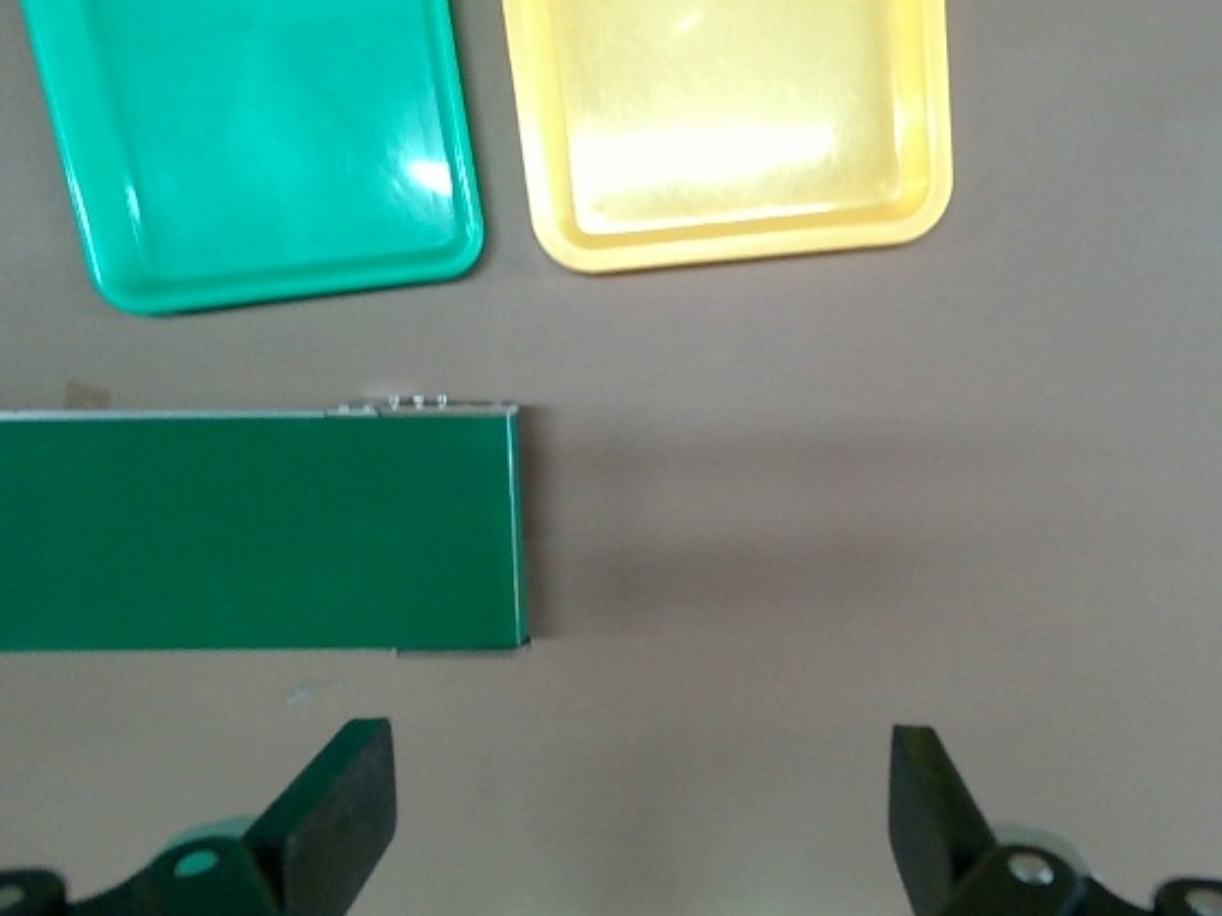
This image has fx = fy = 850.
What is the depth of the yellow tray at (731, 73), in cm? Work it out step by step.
Real size ≈ 26.2 cm
Opposite edges: (516, 93), (946, 73)
Size in the image = √((946 − 516)² + (93 − 73)²) = 430 px
Distance from the camera = focal length × real size ÷ size in the image = 850 × 26.2 ÷ 430 = 51.8 cm
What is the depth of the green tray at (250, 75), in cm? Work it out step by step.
Real size ≈ 24.9 cm
Opposite edges: (53, 115), (456, 66)
Size in the image = √((456 − 53)² + (115 − 66)²) = 406 px
Distance from the camera = focal length × real size ÷ size in the image = 850 × 24.9 ÷ 406 = 52.1 cm
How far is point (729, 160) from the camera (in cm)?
54.5
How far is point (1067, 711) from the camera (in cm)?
62.2
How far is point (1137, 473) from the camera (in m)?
0.588
